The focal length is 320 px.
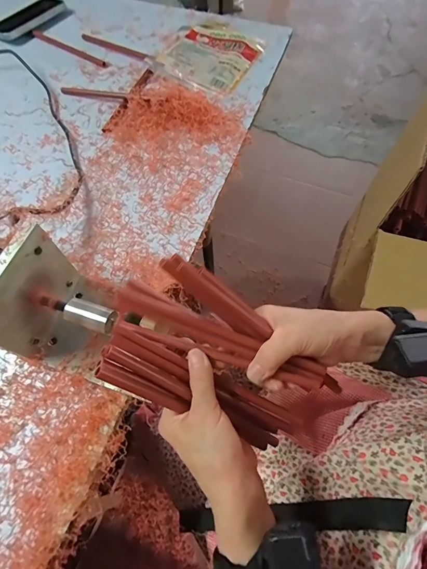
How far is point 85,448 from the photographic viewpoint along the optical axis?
328 mm

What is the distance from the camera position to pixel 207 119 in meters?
0.52

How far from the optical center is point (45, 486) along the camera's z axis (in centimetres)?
31.2

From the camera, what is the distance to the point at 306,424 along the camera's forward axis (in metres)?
0.43

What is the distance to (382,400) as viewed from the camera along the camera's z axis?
0.39 m

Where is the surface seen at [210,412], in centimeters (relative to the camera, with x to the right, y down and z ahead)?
(-0.2, 10.4, 26.0)

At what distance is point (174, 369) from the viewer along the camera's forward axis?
295 millimetres

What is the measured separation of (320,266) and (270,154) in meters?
0.64

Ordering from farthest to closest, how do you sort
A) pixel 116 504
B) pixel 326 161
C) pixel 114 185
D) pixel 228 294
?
1. pixel 326 161
2. pixel 116 504
3. pixel 114 185
4. pixel 228 294

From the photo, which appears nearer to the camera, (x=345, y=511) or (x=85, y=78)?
(x=345, y=511)

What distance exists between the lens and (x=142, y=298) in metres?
0.29

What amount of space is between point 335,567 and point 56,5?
1.03m

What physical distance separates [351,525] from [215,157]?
1.590 ft

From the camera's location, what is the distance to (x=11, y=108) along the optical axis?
1.829 feet

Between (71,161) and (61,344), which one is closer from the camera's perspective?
(61,344)

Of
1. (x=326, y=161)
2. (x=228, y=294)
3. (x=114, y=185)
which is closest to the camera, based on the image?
(x=228, y=294)

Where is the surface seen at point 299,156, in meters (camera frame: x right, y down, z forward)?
(0.416, -0.616, 1.541)

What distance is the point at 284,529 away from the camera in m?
0.22

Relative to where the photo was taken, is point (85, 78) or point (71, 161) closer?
point (71, 161)

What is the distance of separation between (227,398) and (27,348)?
0.22 m

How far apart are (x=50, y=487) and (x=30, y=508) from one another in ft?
0.08

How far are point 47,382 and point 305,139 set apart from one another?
161.3 centimetres

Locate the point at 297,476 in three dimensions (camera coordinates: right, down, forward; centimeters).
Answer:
(9.6, 22.0, 36.6)
